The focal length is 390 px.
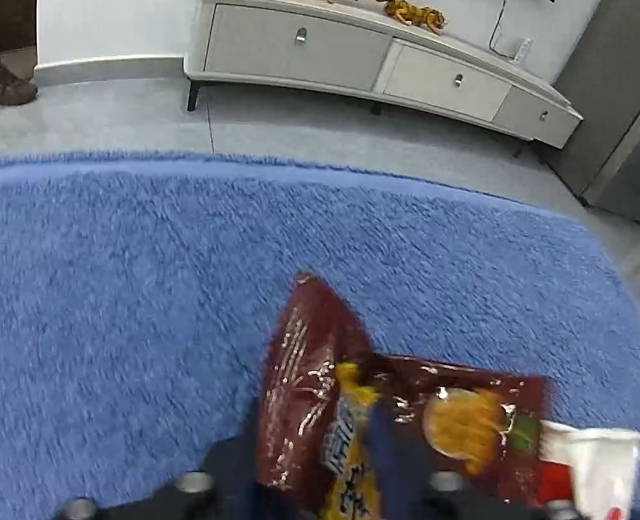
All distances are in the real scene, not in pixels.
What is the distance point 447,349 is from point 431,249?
0.06 meters

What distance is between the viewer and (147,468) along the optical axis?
98 mm

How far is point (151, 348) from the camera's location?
126 mm

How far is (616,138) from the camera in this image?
1426 mm

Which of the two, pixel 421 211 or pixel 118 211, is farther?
pixel 421 211

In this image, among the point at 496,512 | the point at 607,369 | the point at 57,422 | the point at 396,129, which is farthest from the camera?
the point at 396,129

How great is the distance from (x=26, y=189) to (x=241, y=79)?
1.12 m

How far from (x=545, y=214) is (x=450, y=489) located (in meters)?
0.30

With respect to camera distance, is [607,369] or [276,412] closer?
[276,412]

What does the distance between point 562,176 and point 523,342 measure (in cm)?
203.2

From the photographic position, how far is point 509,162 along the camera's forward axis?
1.66 metres

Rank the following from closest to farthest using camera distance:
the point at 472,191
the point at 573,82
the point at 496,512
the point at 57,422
the point at 496,512 → the point at 57,422 → the point at 472,191 → the point at 573,82

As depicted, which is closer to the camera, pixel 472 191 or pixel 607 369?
pixel 607 369

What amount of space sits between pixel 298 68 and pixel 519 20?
1.16m

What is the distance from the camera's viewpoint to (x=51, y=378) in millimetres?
105

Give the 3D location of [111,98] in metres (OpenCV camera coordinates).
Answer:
(-0.710, -0.578, 1.128)

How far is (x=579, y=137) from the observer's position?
1630mm

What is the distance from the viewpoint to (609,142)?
1.47m

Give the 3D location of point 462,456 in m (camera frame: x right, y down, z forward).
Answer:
(0.045, 0.061, 0.105)

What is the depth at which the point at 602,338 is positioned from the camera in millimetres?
212

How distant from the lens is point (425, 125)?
1586 mm

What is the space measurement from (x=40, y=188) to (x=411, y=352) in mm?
196

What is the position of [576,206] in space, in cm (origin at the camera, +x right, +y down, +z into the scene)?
(126.9, -30.6, 163.4)
